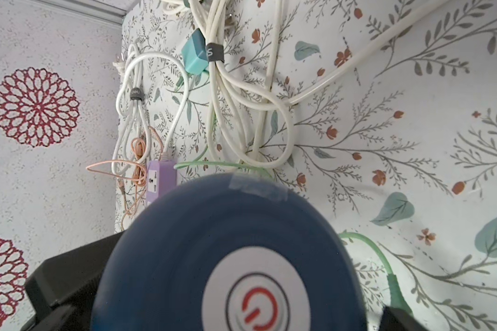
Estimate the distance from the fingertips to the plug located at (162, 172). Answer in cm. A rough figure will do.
About 42 centimeters straight-line.
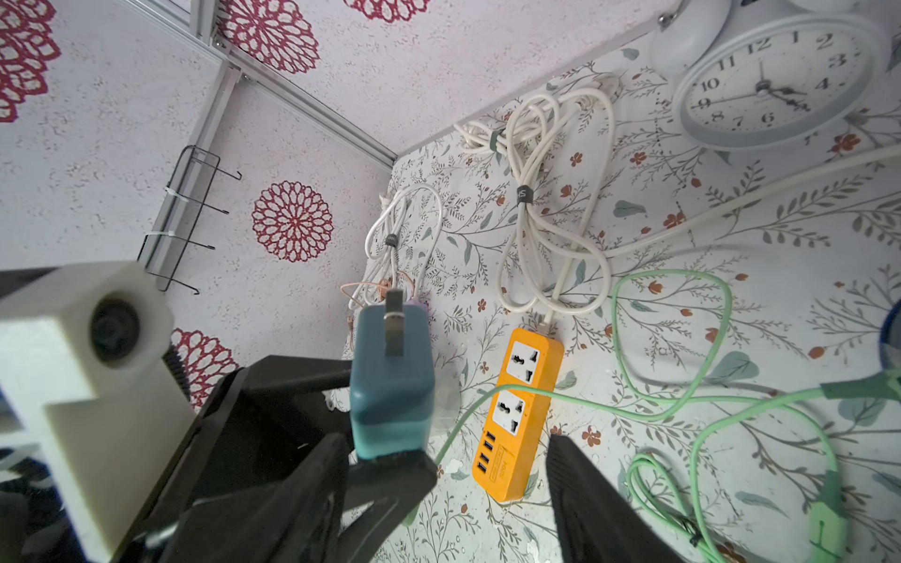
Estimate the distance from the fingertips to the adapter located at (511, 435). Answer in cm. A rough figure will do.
About 26 centimeters straight-line.
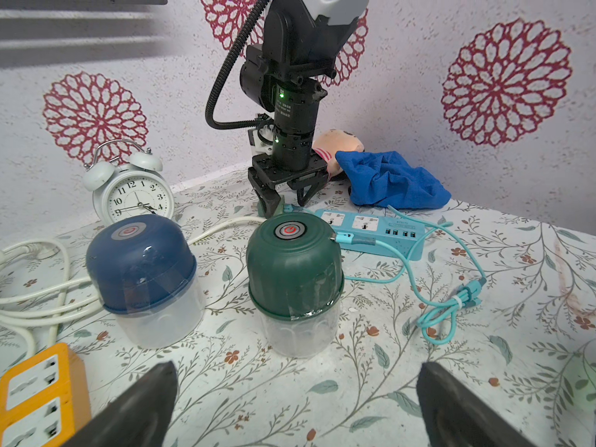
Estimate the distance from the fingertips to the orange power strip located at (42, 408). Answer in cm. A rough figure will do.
About 24 centimeters straight-line.
